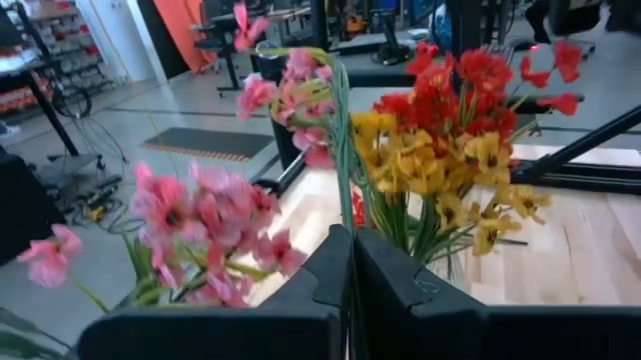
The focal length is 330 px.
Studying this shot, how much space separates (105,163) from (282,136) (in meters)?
2.200

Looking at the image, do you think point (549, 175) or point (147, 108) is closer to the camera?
point (549, 175)

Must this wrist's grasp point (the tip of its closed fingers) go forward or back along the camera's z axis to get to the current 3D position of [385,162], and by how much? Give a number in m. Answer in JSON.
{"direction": "forward", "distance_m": 0.162}

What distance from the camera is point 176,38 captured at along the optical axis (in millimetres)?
4927

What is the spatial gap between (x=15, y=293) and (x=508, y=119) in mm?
2502

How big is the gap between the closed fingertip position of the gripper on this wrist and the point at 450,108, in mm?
212

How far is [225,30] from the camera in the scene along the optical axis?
4008 millimetres

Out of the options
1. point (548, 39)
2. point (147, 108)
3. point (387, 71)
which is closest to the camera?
point (548, 39)

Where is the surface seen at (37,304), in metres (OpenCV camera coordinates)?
(-1.514, 0.644, 1.700)

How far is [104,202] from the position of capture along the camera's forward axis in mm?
2456

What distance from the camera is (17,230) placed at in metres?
2.019

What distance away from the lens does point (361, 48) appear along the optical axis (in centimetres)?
117.9

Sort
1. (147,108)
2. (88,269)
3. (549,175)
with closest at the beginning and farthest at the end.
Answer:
(549,175), (88,269), (147,108)

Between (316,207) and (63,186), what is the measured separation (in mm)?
2884

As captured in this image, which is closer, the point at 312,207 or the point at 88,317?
the point at 312,207

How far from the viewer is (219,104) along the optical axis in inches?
158.29

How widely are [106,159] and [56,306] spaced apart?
176.7 cm

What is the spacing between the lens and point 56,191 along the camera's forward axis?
8.245ft

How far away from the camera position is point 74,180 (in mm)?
2762

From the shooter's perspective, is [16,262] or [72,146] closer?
[16,262]

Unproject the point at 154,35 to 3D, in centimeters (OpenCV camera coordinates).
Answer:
(-255.4, -223.6, 486.3)

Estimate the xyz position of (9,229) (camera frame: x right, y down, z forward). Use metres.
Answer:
(-1.938, 0.287, 1.983)

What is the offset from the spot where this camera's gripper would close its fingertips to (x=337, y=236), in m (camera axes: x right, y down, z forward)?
(-0.006, -0.003, -0.013)

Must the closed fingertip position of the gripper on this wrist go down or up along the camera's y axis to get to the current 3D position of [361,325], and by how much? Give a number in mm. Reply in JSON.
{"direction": "down", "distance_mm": 21}

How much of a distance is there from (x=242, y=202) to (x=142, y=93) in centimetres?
555.5

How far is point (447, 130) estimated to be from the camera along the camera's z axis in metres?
0.275

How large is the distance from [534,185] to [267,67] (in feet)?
4.112
